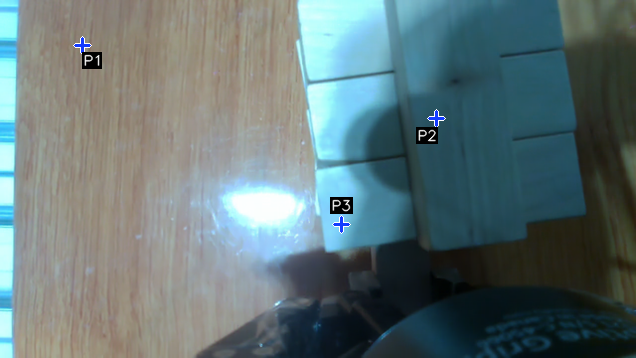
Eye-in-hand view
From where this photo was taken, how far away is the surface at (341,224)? 5.3 in.
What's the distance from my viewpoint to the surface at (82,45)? 9.6 in.
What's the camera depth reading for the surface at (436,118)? 4.7 in.
